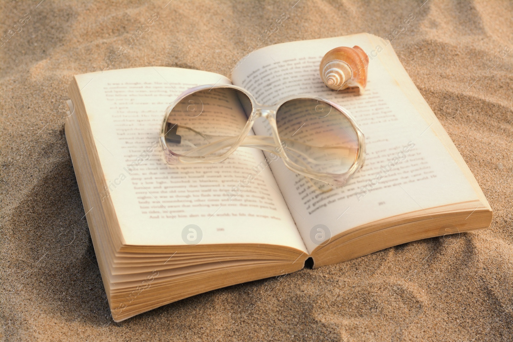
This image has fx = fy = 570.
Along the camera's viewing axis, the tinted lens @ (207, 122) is 37.0 cm out.
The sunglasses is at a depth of 36.8 cm.
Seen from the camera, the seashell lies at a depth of 39.6 cm.
